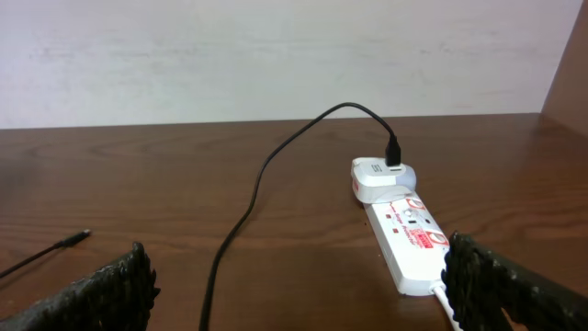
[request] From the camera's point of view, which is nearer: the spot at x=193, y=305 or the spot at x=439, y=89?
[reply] The spot at x=193, y=305.
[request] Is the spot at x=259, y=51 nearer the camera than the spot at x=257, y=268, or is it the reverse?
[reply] The spot at x=257, y=268.
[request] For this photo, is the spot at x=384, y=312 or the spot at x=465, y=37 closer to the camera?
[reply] The spot at x=384, y=312.
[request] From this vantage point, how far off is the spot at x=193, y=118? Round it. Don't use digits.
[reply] Sixty-one centimetres.
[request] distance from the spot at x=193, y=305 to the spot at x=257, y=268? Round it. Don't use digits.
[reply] Seven centimetres.
